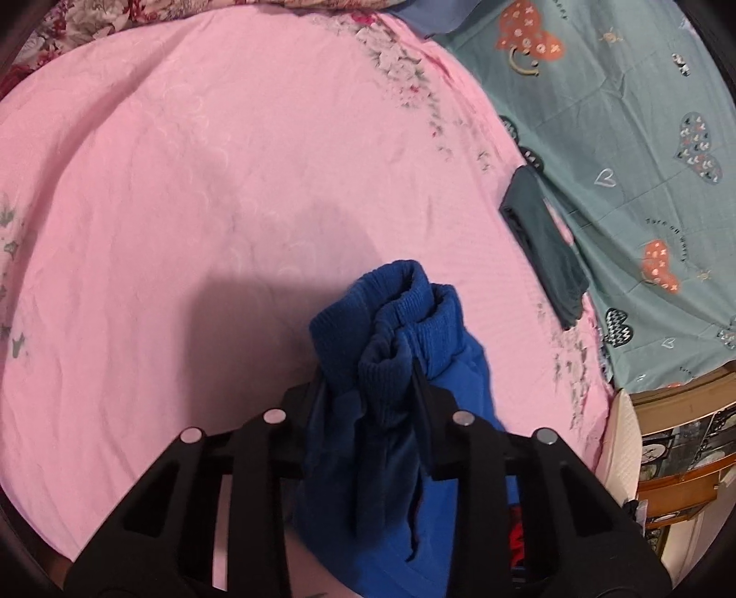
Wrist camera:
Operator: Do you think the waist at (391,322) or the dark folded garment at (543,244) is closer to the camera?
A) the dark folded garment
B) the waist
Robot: B
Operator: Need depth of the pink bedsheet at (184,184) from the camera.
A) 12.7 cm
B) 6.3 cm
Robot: A
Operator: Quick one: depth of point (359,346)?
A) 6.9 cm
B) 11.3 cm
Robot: B
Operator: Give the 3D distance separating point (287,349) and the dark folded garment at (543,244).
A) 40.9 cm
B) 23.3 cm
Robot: A
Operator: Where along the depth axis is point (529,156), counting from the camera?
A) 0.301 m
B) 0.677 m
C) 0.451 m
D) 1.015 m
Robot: C
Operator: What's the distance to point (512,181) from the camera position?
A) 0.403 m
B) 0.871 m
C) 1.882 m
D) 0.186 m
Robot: A
